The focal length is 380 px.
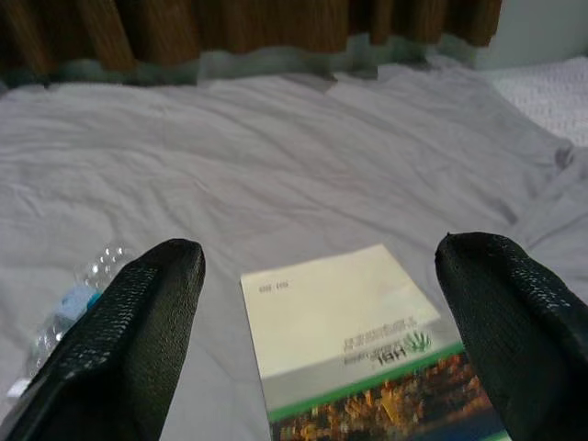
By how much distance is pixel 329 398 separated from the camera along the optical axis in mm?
344

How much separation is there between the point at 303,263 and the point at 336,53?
0.599 metres

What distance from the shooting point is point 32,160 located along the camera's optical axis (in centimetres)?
69.5

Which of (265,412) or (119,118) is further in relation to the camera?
(119,118)

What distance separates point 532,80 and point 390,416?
3.412 feet

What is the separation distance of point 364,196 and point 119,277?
21.54 inches

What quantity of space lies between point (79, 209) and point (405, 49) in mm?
887

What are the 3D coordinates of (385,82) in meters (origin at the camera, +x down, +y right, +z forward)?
(-0.358, 0.231, 0.959)

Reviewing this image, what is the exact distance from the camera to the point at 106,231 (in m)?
0.537

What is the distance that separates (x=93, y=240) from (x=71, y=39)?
652mm

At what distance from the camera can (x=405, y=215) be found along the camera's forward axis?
0.555 metres

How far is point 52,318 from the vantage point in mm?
379

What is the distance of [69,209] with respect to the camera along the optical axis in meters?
0.578

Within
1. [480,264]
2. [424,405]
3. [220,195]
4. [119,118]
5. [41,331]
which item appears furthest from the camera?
[119,118]

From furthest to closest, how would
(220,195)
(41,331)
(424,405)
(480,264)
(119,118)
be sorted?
1. (119,118)
2. (220,195)
3. (41,331)
4. (424,405)
5. (480,264)

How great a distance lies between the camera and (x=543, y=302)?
0.209ft

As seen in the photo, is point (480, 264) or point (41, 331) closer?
point (480, 264)

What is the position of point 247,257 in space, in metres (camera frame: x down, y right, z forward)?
(0.052, -0.066, 0.499)

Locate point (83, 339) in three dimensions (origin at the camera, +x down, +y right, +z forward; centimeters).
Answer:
(1.9, -3.4, 5.9)

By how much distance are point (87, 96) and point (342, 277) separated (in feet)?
2.643

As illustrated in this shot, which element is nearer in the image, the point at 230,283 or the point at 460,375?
the point at 460,375

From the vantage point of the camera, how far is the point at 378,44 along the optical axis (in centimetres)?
90.8

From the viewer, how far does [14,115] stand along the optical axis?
0.847 m
